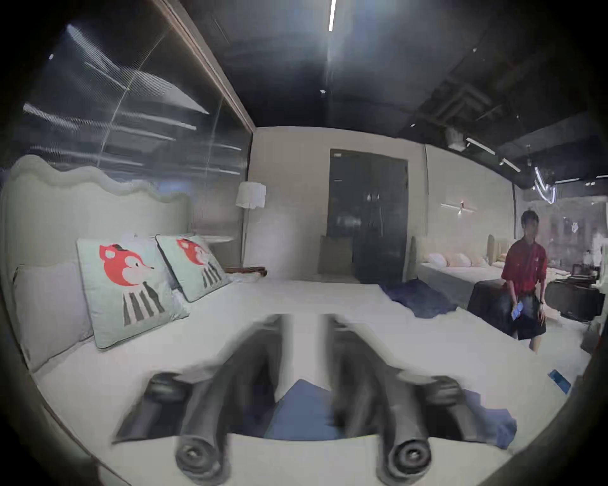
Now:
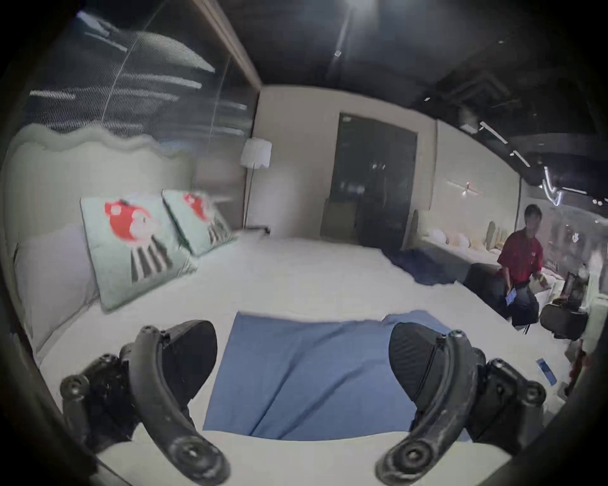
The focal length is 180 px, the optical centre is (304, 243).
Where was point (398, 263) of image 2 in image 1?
[396, 298]
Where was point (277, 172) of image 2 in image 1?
[273, 212]
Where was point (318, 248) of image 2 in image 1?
[314, 289]
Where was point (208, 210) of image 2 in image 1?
[202, 254]
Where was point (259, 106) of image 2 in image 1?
[253, 147]
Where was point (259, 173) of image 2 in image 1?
[255, 214]
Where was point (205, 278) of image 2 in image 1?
[197, 324]
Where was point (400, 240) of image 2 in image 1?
[400, 270]
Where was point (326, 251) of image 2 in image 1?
[321, 292]
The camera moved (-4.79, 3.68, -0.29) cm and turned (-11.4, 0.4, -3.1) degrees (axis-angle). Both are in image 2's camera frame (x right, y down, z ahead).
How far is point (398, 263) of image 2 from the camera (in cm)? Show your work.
Match in image 1: (396, 298)
Lens distortion: too large to triangulate
Depth ≈ 96.7 cm
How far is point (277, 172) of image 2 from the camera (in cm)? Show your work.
Match in image 1: (273, 212)
Lens distortion: small
With the camera's turn undone = (273, 212) rotated by (11.4, -0.4, 3.1) degrees = (273, 171)
Shift in x = 273 − 277 = -4 px, too small to triangulate
Depth ≈ 266.4 cm
